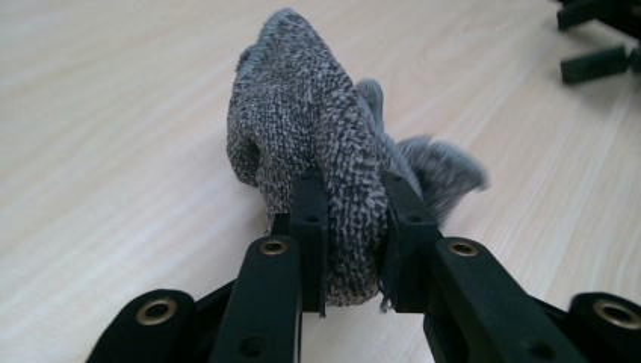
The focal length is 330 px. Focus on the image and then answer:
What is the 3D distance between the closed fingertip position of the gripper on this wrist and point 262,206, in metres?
0.083

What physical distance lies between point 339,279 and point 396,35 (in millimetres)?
263

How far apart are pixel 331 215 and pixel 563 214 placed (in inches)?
7.77

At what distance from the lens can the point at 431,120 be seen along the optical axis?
239mm

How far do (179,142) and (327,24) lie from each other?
0.553ft

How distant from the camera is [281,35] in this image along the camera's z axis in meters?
0.125

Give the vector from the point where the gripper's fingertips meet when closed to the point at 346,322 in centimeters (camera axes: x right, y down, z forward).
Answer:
(0.3, 6.1, 4.4)

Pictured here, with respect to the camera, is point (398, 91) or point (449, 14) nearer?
point (398, 91)

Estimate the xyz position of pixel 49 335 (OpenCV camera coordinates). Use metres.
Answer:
(-0.116, 0.066, 0.139)

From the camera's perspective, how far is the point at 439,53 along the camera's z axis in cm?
28.5

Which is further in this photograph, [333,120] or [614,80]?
[614,80]

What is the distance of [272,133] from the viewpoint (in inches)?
4.19

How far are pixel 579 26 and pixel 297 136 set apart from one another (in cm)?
37.3

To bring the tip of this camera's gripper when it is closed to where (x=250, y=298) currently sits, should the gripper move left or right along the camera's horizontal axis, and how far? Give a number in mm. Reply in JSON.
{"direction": "left", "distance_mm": 22}

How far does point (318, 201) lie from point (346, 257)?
0.65 inches

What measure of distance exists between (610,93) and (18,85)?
45.5 centimetres

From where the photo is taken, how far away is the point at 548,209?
0.691 ft

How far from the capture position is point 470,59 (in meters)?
0.287

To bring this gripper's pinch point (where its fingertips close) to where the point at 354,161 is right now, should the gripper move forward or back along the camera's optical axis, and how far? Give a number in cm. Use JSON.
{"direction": "back", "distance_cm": 2.5}

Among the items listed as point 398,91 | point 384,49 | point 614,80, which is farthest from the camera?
point 614,80

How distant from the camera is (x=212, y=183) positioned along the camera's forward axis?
18.8 centimetres

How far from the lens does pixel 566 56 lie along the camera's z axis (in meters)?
0.311

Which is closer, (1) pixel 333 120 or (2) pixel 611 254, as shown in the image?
(1) pixel 333 120

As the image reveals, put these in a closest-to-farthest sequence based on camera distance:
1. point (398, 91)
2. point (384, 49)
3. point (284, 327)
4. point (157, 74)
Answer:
point (284, 327) < point (157, 74) < point (398, 91) < point (384, 49)

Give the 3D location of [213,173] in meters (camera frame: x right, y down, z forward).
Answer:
(-0.063, -0.005, 0.192)

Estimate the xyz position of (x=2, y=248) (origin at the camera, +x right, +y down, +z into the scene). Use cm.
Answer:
(-15.1, 3.2, 15.5)

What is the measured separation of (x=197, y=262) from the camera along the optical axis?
0.164 m
